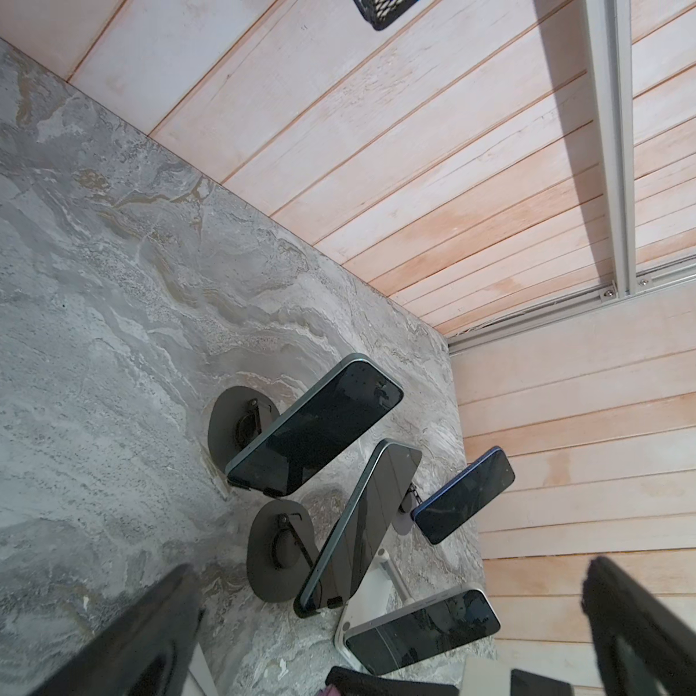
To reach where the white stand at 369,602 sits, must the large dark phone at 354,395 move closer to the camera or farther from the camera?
farther

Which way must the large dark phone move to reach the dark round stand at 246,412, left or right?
left

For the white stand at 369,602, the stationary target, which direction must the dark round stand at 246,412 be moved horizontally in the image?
right

